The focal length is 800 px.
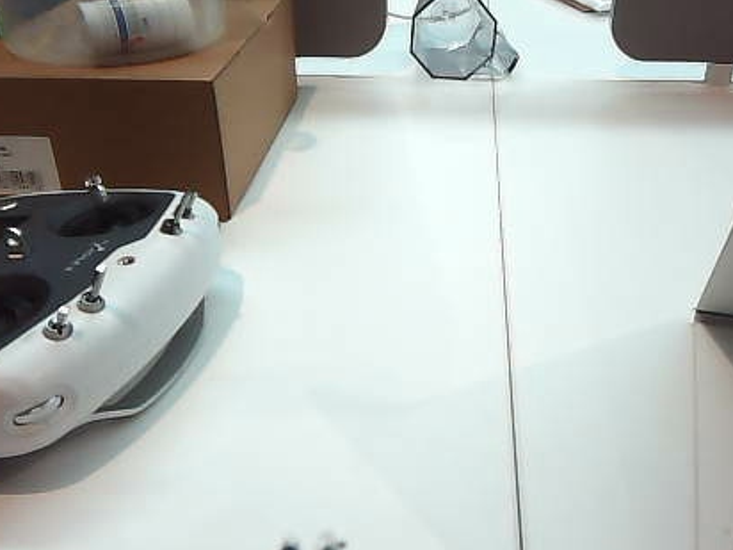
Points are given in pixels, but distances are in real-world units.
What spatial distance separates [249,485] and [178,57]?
28.7 centimetres

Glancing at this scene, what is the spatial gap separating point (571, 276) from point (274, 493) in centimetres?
21.3

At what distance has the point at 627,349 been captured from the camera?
0.391m

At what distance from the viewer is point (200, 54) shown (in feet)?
1.664

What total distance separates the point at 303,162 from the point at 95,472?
303mm

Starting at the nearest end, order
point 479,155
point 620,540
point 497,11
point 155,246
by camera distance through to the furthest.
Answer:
1. point 620,540
2. point 155,246
3. point 479,155
4. point 497,11

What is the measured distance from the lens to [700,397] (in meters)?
0.361

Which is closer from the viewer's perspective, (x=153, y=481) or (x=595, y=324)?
(x=153, y=481)

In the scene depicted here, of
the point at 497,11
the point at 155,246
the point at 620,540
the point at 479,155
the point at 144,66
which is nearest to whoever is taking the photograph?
the point at 620,540

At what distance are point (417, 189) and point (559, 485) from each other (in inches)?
10.46

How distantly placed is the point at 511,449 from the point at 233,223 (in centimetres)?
25.0

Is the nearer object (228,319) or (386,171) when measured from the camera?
(228,319)

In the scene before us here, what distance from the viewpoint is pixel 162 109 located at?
0.477 metres

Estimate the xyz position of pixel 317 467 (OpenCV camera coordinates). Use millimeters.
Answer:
(-20, 80, 338)

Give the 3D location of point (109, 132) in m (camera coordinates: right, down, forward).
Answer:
(-0.155, -0.086, 0.489)

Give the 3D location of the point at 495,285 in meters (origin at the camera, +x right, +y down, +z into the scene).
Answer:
(0.071, 0.006, 0.443)

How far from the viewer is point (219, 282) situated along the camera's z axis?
0.457 metres

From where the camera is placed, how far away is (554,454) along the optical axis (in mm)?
338

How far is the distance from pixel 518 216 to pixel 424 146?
0.408 ft

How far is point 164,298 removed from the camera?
0.352m

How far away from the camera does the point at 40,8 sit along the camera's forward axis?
0.474 m

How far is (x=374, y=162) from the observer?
58.2 centimetres

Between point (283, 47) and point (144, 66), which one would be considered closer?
point (144, 66)
